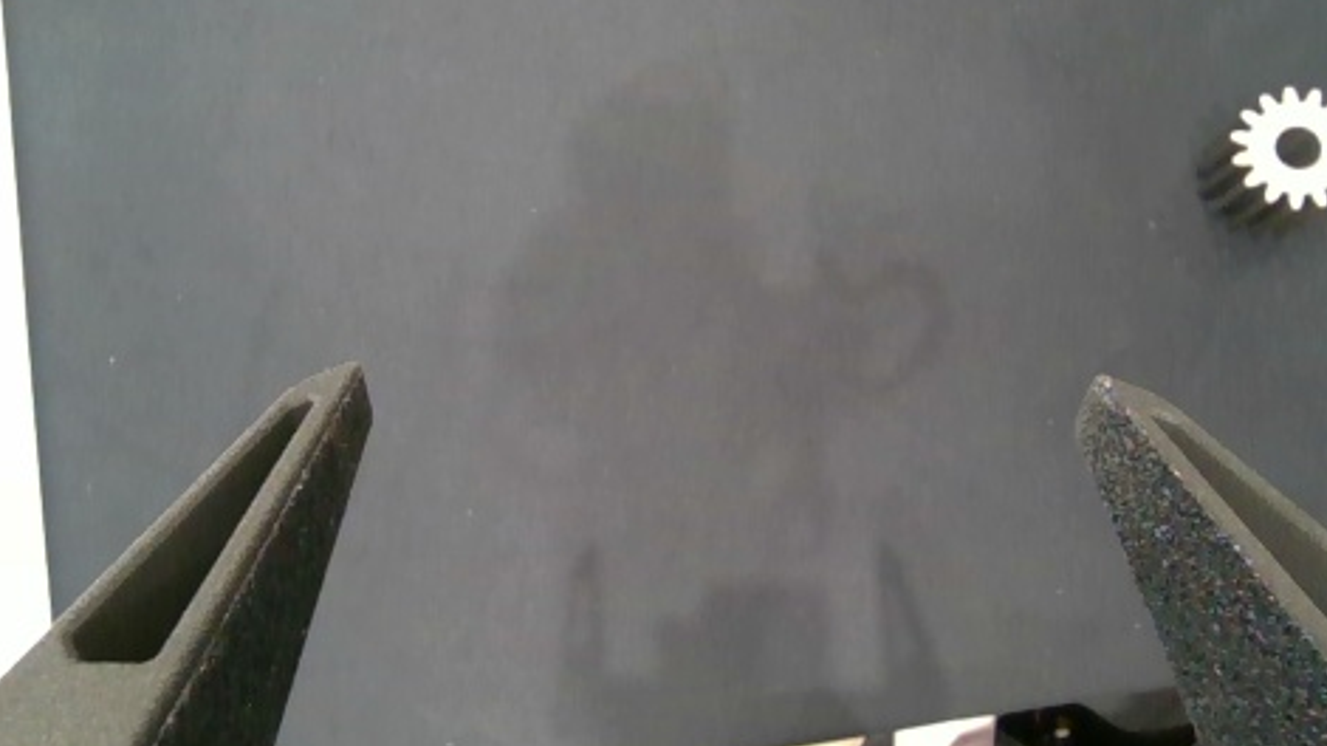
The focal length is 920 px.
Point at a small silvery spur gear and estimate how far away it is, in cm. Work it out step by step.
Pixel: (1280, 168)
Edges: (1266, 93), (1293, 214)
Size in the image = √((1293 − 1266)² + (214 − 93)²) = 124 px
Real size ≈ 4.4 cm
Depth = focal length × real size ÷ size in the image = 920 × 4.4 ÷ 124 = 32.6 cm
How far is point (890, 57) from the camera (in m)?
0.348
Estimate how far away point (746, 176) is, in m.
0.348
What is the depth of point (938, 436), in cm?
33.0
